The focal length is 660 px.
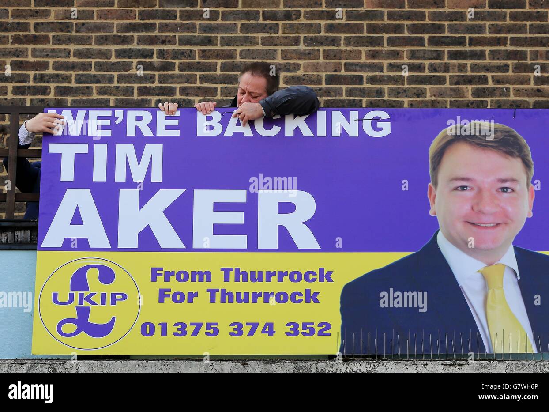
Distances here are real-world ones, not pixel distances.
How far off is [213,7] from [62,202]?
3.00m

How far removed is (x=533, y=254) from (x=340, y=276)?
1105mm

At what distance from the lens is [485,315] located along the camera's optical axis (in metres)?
3.65

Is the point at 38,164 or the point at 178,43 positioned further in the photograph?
the point at 178,43

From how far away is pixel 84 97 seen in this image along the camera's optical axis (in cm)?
594

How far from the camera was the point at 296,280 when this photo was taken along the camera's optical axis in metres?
3.70

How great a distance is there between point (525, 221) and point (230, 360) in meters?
1.85

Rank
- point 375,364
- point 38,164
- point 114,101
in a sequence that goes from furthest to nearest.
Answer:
1. point 114,101
2. point 38,164
3. point 375,364

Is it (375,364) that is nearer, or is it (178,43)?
(375,364)

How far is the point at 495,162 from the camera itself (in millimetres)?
3739

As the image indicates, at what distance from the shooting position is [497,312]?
3.65 metres

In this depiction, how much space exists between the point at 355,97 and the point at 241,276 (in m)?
2.80

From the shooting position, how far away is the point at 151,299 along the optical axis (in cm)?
367

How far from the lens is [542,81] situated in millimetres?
5997

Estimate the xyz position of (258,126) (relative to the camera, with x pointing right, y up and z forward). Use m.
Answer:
(-0.09, 0.46, 3.81)

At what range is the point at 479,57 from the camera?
5992mm

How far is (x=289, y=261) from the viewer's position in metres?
3.71

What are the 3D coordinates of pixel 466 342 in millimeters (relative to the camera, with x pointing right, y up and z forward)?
(1067, -756, 3649)

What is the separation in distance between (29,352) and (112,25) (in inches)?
132

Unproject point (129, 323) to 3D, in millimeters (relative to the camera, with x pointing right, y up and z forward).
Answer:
(-808, -654, 3662)

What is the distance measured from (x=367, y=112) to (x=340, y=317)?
119cm

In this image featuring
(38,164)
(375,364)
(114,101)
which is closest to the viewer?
(375,364)

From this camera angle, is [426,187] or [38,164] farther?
[38,164]
